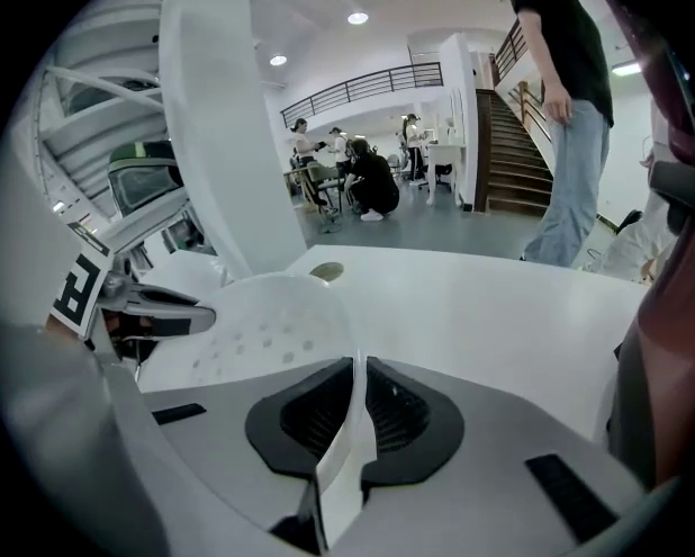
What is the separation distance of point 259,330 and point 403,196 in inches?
114.68

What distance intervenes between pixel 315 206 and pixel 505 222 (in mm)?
2384

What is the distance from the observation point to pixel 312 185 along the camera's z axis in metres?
2.135

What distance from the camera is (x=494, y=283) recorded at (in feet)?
0.589

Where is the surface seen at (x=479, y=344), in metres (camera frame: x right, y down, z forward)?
(0.126, 0.065, 0.129)

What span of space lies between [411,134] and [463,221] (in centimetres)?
304.5

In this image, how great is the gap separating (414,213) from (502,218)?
1028 mm

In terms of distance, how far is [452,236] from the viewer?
1.323 m

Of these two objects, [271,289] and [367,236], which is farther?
[367,236]

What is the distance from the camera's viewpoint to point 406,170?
3.553 m

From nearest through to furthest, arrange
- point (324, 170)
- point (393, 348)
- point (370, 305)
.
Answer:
point (393, 348), point (370, 305), point (324, 170)

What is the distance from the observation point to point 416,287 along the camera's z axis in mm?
209

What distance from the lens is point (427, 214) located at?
5.844 ft

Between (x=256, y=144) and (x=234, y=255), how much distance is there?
34.5 cm

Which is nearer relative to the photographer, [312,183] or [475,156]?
[475,156]

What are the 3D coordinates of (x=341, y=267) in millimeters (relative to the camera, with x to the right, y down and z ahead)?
(-10, -19, 283)

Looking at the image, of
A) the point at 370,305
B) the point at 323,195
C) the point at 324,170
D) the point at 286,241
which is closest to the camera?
the point at 370,305

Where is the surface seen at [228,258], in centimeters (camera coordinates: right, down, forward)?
(-39.8, -6.6, 50.7)

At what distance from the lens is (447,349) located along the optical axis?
5.41 inches

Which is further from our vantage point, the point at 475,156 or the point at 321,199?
the point at 321,199

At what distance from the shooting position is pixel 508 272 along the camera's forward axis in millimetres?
184

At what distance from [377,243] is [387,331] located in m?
1.379

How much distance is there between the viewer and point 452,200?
1.982 meters
